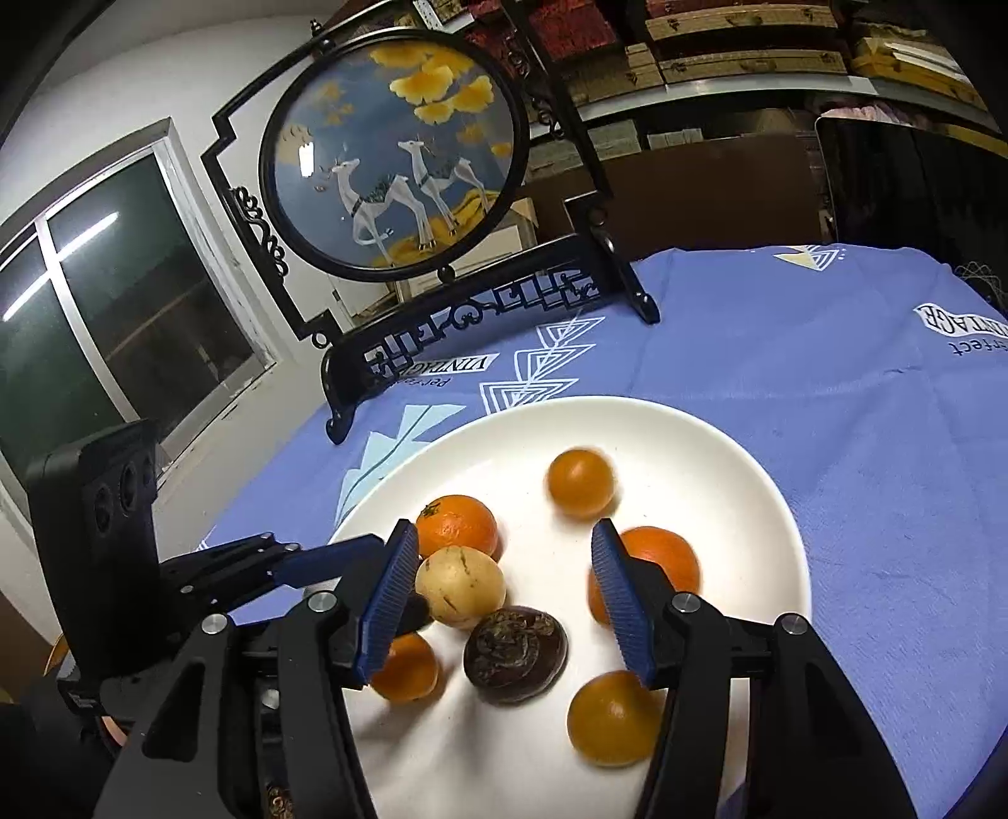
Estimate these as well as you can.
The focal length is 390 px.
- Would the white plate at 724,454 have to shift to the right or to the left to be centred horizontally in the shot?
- left
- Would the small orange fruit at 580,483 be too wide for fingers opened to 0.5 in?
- yes
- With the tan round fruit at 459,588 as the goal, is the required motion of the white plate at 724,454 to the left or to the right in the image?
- left
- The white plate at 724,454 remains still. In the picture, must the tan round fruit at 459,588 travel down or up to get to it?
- up
